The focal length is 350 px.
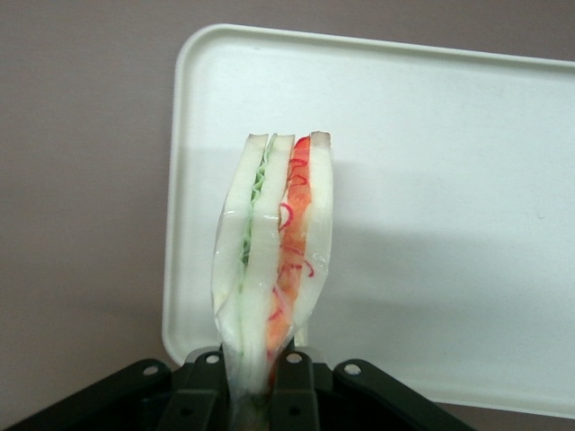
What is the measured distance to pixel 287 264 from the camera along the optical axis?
0.469 feet

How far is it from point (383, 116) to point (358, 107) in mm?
20

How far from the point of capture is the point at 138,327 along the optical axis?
0.295m

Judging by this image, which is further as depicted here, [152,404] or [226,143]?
[226,143]

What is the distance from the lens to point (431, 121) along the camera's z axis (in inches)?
10.07

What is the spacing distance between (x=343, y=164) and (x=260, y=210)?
0.123 metres

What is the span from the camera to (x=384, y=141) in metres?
0.259

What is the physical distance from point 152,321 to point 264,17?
0.839 feet

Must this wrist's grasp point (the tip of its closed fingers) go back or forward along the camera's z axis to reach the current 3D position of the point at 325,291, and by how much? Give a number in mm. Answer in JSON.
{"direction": "forward", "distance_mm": 115}

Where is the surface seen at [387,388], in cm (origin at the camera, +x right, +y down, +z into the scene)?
(2.8, 4.9, 10.0)

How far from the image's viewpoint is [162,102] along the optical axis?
0.263 metres

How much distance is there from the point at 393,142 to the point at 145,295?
23.3cm

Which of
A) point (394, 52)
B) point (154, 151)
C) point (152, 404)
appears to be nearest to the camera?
point (152, 404)

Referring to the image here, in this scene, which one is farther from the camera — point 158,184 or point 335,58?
point 158,184

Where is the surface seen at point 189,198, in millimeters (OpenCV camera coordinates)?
(-79, -17, 273)

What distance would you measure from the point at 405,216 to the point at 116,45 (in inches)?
9.93

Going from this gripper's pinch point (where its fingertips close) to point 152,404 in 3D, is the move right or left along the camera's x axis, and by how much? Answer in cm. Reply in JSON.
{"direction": "left", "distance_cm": 2.9}

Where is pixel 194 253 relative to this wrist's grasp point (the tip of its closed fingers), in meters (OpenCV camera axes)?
(-0.065, -0.025, 0.116)

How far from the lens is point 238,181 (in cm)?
17.4

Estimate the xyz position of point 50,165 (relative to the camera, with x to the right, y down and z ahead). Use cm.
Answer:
(-19.0, -4.3, 27.4)

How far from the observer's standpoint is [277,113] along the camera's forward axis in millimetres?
259

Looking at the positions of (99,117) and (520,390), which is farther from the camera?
(520,390)

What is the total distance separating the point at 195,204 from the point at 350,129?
132 mm

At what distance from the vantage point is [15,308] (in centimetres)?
29.6

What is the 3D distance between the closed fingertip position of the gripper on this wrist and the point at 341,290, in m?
0.126

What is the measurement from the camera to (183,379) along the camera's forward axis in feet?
0.365

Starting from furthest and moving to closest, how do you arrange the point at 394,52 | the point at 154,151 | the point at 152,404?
the point at 154,151
the point at 394,52
the point at 152,404
